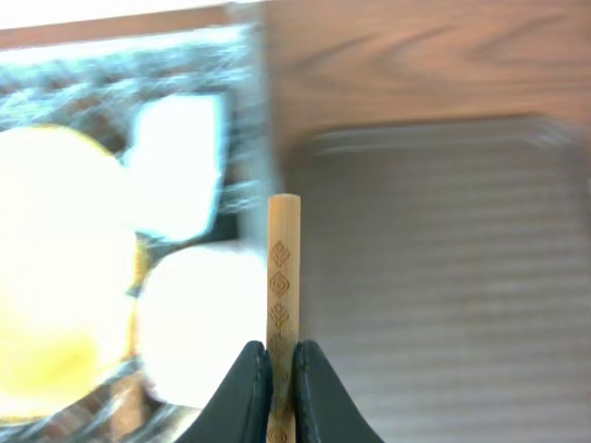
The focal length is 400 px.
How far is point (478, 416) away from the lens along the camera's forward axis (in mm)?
336

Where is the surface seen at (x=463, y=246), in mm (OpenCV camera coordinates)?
(157, 24, 383)

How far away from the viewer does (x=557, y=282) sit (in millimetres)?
374

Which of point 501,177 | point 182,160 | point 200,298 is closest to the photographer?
point 200,298

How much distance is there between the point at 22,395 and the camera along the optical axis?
242 mm

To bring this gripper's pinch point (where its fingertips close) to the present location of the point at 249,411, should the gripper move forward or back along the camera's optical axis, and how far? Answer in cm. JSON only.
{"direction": "back", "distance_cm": 3.3}

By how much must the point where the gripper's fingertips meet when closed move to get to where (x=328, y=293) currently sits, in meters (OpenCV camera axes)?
(0.035, 0.032, 0.271)

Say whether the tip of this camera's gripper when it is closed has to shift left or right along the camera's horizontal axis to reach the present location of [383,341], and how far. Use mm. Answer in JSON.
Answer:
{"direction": "right", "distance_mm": 83}

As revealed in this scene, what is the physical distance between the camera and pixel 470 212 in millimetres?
391

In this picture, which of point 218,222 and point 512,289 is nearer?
point 218,222

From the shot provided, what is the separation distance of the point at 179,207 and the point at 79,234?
0.080 m

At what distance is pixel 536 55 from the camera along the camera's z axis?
0.441m

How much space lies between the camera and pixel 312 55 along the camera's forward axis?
0.439 m

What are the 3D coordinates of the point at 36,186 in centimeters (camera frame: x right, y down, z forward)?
(-18.7, -2.5, 27.8)

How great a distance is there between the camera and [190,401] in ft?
0.800

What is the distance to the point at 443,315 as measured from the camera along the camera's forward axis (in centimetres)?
36.5

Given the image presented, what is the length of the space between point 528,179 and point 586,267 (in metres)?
0.095

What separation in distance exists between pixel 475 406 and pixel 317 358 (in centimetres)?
32.2

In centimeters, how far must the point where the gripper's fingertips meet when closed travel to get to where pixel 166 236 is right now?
20.8

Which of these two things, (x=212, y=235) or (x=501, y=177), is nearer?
(x=212, y=235)

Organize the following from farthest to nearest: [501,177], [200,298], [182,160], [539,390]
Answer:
[501,177] → [539,390] → [182,160] → [200,298]

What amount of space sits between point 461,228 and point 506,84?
0.171 meters

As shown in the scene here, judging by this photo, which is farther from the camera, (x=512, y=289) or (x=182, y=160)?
(x=512, y=289)

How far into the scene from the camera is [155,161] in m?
0.288

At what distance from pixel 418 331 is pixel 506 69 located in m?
0.295

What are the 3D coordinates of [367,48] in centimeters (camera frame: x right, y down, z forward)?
(7.8, -19.0, 44.2)

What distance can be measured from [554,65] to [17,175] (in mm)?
519
